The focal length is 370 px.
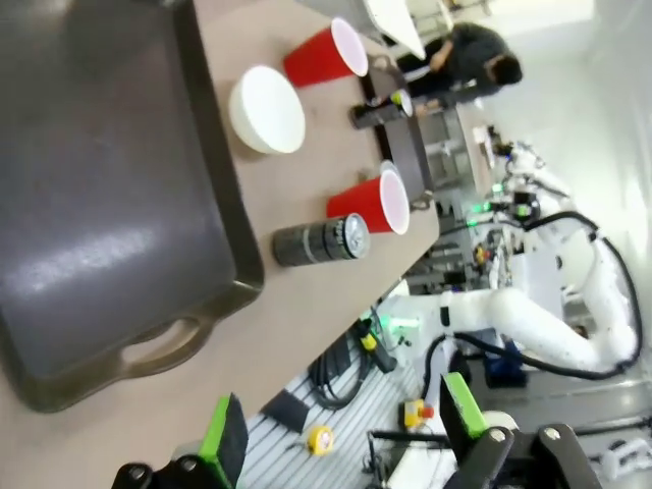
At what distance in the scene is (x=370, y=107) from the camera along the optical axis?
0.69 metres

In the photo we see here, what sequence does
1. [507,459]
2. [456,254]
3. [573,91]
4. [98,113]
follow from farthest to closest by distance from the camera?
[573,91], [456,254], [98,113], [507,459]

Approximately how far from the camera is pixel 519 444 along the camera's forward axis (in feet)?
0.28

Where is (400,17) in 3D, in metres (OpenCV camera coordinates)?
(0.357, -1.012, 1.346)

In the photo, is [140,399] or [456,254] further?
[456,254]

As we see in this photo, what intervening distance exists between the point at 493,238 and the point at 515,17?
8.928 feet

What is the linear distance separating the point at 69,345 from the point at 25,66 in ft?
0.82

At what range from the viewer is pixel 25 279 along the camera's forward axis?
0.22 metres

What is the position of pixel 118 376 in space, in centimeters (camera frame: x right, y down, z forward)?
(-16.4, 10.2, 26.2)

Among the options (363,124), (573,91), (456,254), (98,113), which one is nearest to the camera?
(98,113)

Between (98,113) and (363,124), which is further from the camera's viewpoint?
(363,124)

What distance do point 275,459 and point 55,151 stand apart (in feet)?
1.96

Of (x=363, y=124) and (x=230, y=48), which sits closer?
(x=230, y=48)

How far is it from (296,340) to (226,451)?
1.276ft

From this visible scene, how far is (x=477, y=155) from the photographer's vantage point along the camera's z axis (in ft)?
7.82

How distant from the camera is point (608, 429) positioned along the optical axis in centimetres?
47.5

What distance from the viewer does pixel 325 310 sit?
547mm

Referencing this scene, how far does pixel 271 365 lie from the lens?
439 millimetres

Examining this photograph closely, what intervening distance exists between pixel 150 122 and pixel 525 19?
4.44m

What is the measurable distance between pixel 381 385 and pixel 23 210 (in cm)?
91.8

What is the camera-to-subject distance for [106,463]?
0.844ft

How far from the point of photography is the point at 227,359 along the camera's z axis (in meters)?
0.39

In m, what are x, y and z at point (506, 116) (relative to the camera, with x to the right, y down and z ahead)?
(2.717, -1.955, 4.602)
